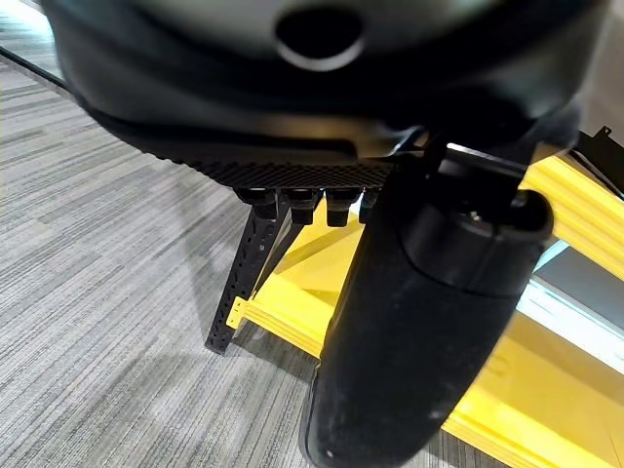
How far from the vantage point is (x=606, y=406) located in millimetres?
644

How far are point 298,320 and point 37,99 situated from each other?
105.4 centimetres

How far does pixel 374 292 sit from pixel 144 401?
0.557 meters

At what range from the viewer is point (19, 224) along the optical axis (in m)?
0.596

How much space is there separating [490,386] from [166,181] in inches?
36.64

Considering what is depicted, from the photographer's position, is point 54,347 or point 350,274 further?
point 54,347

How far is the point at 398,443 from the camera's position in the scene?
0.070 meters

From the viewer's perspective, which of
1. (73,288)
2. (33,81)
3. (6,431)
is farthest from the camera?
(33,81)

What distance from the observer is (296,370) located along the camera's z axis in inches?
23.45

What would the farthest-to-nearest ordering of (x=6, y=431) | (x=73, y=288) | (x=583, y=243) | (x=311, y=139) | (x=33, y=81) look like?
(x=33, y=81), (x=73, y=288), (x=6, y=431), (x=583, y=243), (x=311, y=139)

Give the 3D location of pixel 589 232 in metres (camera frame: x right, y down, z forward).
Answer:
(0.179, -0.010, 0.201)

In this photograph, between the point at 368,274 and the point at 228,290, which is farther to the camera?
the point at 228,290

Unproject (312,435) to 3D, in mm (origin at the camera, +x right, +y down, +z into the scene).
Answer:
(-3, 51, 80)

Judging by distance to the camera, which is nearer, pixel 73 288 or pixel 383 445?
pixel 383 445

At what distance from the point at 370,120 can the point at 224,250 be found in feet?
2.473

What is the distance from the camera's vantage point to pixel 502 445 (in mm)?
486

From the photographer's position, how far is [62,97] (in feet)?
3.049

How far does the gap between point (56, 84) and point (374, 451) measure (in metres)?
1.390

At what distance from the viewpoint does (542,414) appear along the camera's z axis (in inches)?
21.96

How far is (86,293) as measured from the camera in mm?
547

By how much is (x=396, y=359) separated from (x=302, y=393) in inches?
22.58

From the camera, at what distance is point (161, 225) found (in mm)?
732

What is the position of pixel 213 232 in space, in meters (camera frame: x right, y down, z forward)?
(-0.294, -0.038, 0.784)
